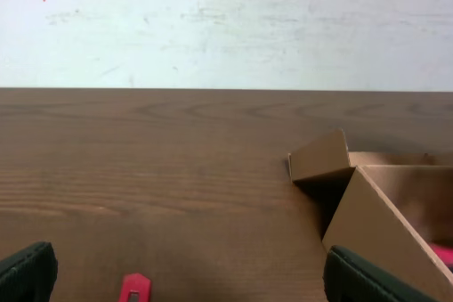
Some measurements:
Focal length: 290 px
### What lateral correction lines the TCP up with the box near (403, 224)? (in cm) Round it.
My estimate is 15 centimetres to the right.

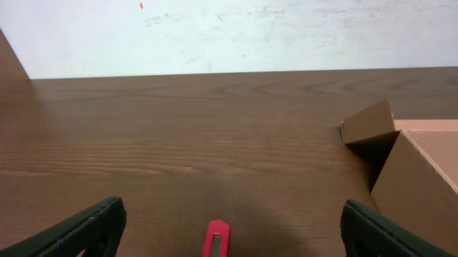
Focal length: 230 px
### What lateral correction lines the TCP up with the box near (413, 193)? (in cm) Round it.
My estimate is 17 centimetres to the right.

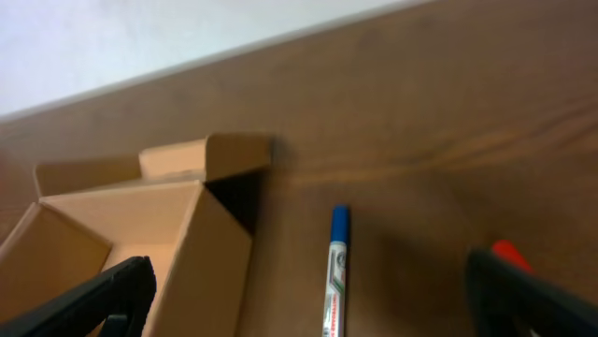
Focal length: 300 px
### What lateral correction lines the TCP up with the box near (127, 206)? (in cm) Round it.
My estimate is 16 centimetres to the left.

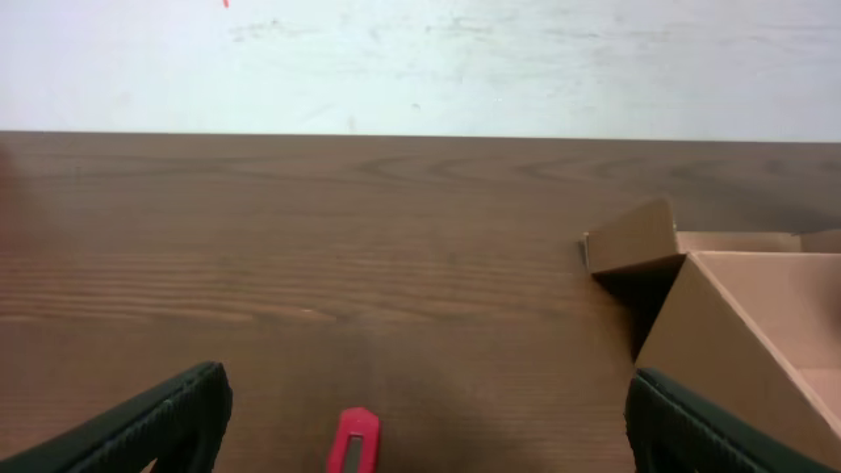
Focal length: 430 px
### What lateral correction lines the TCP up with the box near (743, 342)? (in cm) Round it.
My estimate is 15 centimetres to the right.

